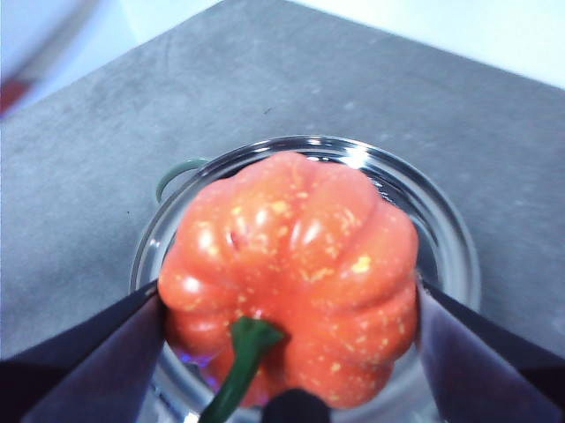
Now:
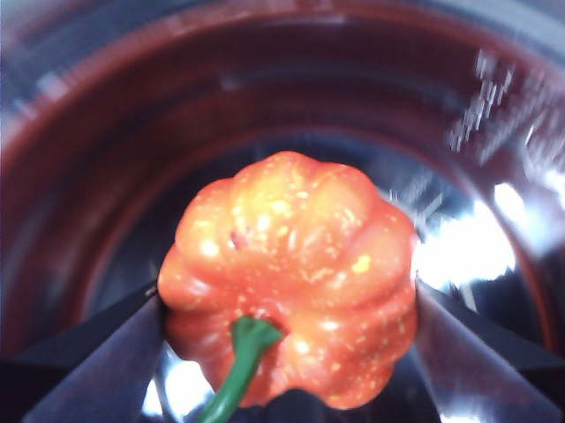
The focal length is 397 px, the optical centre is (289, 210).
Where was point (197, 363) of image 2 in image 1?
moved
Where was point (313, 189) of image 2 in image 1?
moved
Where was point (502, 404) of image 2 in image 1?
on the gripper
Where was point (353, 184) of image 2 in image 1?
moved
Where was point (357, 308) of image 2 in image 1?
moved
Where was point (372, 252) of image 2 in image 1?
moved
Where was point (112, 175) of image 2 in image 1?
hidden
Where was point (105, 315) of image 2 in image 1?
on the gripper
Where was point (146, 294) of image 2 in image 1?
on the gripper
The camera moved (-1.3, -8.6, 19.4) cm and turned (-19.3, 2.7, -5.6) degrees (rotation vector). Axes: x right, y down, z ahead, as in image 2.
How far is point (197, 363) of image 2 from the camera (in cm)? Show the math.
Match in image 1: it moved, so can't triangulate
Depth by eye ≈ 11.4 cm
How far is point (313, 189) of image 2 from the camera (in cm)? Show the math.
Match in image 1: it moved, so can't triangulate
Depth by eye ≈ 10.5 cm
